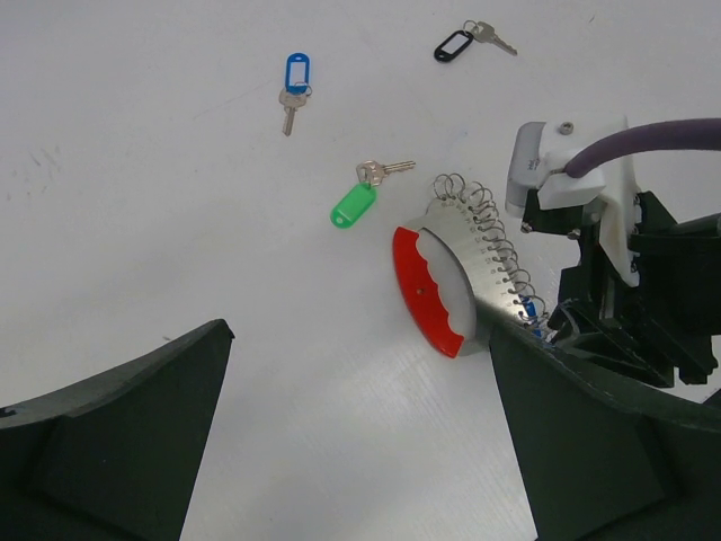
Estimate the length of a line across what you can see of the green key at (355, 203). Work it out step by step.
Real size ≈ 4.7 cm
Edge pixels: (335, 225), (371, 186)
Size in pixels = √((371 − 335)² + (225 − 186)²) = 53 px
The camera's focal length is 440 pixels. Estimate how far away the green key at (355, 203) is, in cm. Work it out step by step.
Distance = focal length × real size ÷ size in pixels = 440 × 4.7 ÷ 53 = 39.0 cm
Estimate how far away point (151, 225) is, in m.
0.373
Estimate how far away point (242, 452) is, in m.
0.325
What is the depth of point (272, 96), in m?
0.416
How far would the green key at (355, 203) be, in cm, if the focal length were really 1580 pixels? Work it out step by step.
Distance = focal length × real size ÷ size in pixels = 1580 × 4.7 ÷ 53 = 140.1 cm
